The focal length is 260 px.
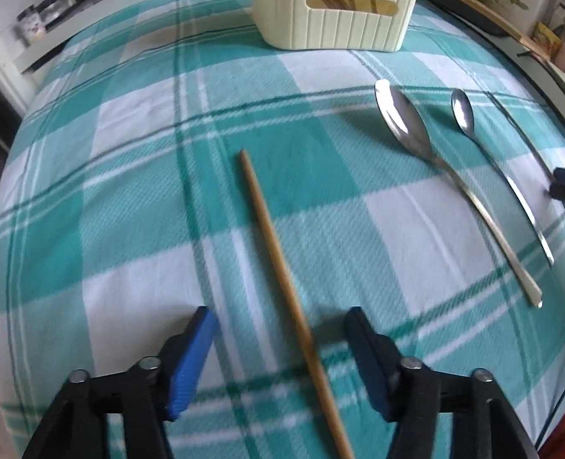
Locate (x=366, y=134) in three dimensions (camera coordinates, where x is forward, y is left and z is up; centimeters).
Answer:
(16.9, -5.9, 6.7)

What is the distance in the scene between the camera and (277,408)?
10.1 cm

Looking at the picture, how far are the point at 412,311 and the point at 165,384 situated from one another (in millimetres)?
120

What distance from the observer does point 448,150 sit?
16.8cm

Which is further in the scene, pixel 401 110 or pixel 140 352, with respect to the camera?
pixel 401 110

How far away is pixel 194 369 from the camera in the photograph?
8.1cm

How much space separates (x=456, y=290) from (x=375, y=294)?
0.177 feet

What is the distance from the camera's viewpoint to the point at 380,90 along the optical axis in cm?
15.8

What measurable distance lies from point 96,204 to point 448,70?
0.385m

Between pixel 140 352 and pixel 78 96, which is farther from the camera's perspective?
pixel 78 96

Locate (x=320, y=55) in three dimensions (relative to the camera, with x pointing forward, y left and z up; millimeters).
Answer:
(215, -38, 173)

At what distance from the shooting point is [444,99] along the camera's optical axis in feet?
0.650

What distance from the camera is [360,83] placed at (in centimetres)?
19.6

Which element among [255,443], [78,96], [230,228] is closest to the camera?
[255,443]

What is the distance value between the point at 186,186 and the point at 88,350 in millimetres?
116

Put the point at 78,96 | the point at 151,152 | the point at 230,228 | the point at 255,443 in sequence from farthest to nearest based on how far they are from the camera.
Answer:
1. the point at 78,96
2. the point at 151,152
3. the point at 230,228
4. the point at 255,443

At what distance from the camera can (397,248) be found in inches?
5.32

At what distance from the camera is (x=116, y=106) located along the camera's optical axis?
0.610 feet

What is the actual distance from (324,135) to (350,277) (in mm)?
96

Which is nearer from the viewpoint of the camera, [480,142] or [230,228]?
[230,228]

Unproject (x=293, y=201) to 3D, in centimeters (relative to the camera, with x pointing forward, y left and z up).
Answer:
(14.5, -0.6, 1.6)

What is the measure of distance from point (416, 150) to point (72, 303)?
248mm

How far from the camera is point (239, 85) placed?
19.0 cm
